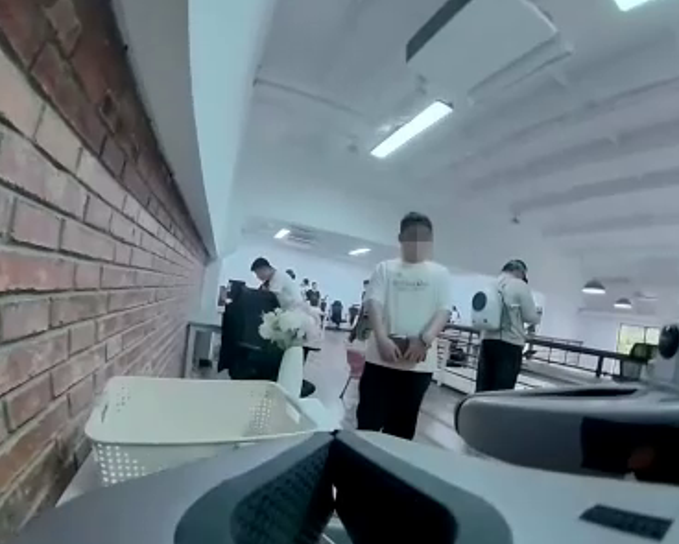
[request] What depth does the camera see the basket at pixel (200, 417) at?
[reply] 0.50 metres.
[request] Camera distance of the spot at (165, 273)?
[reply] 1.05 metres.
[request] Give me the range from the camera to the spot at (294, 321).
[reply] 0.75 metres.
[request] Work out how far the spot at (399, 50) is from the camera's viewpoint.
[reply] 1.91 metres.
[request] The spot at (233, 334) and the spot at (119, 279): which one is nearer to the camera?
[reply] The spot at (119, 279).
